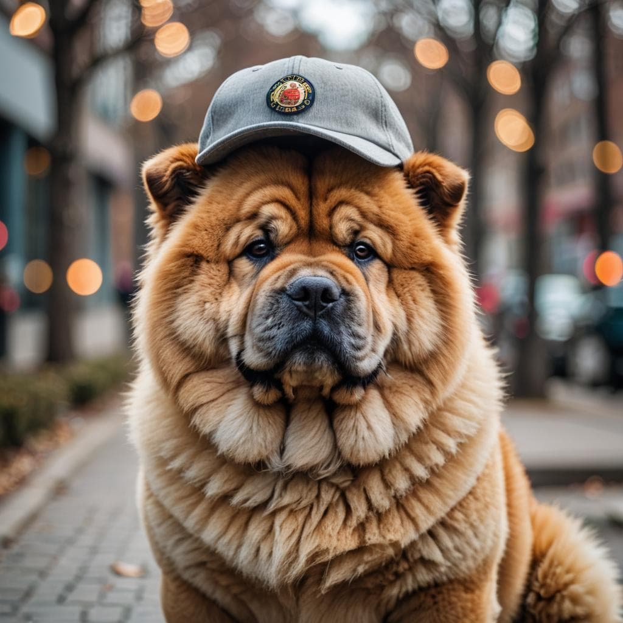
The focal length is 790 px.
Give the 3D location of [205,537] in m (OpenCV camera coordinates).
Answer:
(-0.34, 0.72, 2.54)

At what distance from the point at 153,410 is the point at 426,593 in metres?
1.11

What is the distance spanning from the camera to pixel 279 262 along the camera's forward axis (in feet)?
8.30

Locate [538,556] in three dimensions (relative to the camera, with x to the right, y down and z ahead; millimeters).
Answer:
(866, 936, 3029)

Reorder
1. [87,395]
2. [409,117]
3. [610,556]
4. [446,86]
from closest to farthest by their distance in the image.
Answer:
[610,556] < [87,395] < [446,86] < [409,117]

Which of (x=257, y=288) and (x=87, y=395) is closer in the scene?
(x=257, y=288)

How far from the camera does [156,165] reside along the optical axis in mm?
2711

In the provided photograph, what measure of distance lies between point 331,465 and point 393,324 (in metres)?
0.50

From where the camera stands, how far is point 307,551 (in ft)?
8.13

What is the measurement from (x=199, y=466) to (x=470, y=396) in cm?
95

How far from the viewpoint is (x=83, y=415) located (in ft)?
30.4

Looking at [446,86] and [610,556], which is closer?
[610,556]

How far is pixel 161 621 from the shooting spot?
3545 millimetres

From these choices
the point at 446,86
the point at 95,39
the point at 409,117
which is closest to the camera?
the point at 95,39

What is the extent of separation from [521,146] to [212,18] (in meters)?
6.04

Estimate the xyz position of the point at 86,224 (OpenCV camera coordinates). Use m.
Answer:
(-6.58, -2.54, 23.20)

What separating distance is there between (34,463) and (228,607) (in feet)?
14.2

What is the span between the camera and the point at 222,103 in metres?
2.72

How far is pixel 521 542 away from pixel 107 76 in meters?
24.2

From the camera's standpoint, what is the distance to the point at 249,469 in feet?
8.58

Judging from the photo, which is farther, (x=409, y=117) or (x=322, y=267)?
(x=409, y=117)

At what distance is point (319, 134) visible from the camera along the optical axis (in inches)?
99.0

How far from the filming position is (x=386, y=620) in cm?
258
